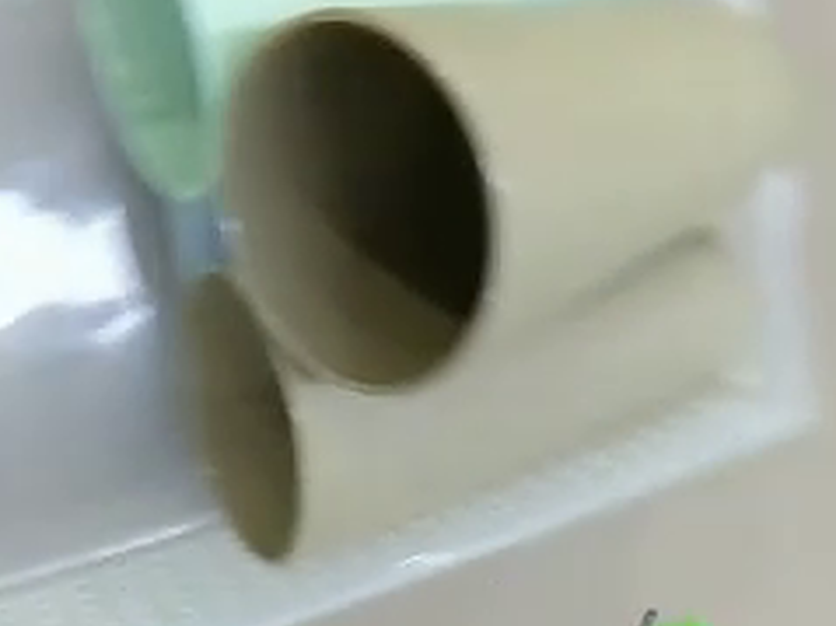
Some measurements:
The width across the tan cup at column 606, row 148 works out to 0.077 m.
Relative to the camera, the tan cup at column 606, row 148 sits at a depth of 0.280 m.
